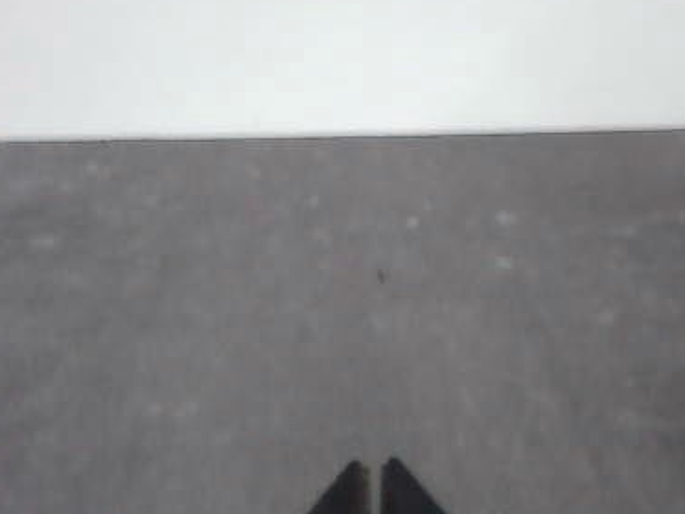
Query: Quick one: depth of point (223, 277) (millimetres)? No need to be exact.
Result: 490 mm.
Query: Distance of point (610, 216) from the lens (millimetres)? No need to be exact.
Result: 568 mm.
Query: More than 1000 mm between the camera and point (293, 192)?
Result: No.
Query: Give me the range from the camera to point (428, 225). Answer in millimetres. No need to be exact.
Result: 558 mm.
